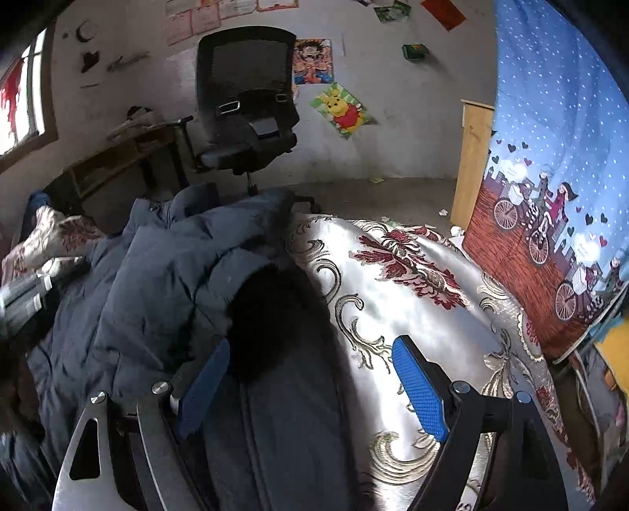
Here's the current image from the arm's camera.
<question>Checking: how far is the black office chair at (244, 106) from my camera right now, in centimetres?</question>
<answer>72.2 cm</answer>
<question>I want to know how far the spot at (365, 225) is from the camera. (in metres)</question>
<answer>0.382 m</answer>
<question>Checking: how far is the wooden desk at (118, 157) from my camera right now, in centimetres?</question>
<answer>81.5 cm</answer>
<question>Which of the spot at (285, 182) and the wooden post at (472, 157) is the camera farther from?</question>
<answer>the spot at (285, 182)</answer>
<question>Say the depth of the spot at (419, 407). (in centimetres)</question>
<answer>7.7 cm</answer>
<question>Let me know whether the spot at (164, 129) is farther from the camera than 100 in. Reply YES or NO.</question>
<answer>NO</answer>
